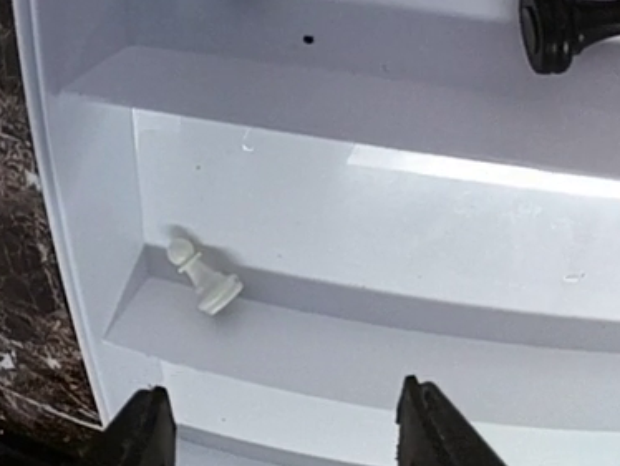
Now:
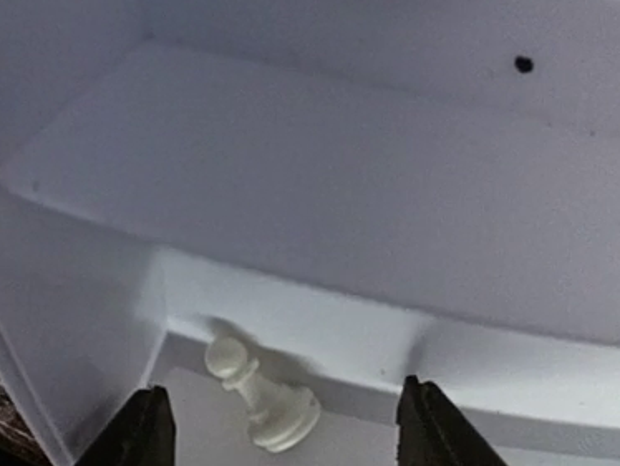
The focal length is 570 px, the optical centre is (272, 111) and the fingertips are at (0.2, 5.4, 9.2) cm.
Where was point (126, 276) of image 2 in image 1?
[120, 204]
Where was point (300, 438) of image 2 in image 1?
[227, 303]
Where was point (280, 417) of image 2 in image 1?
[214, 288]
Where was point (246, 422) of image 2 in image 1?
[195, 303]
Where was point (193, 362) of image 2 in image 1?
[161, 266]
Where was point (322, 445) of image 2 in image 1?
[249, 322]
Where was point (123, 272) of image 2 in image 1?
[119, 201]
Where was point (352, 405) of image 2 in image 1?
[266, 291]
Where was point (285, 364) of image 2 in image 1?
[217, 255]
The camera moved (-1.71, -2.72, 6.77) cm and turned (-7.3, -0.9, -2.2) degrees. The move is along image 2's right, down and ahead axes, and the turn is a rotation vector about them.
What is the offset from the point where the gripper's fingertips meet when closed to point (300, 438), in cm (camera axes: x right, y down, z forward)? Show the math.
Same point in image 1: (227, 303)
Lens distortion: too large to triangulate
Depth ≈ 9.9 cm
Right of the camera ≈ 0.6 cm
Down from the camera ≈ 6.4 cm
Offset = (right, down, depth) − fingertips = (0.6, 6.4, 9.9) − (0.2, 5.4, 9.2) = (0.4, 1.0, 0.7) cm
Between the fingers? maybe
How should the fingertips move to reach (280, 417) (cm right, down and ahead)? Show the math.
Same point in image 1: (214, 288)
Lens distortion: too large to triangulate
Depth ≈ 9.9 cm
Right of the camera ≈ 0.2 cm
Down from the camera ≈ 5.9 cm
Offset = (right, down, depth) − fingertips = (0.2, 5.9, 9.9) − (0.2, 5.4, 9.2) = (0.0, 0.5, 0.7) cm
Between the fingers? yes
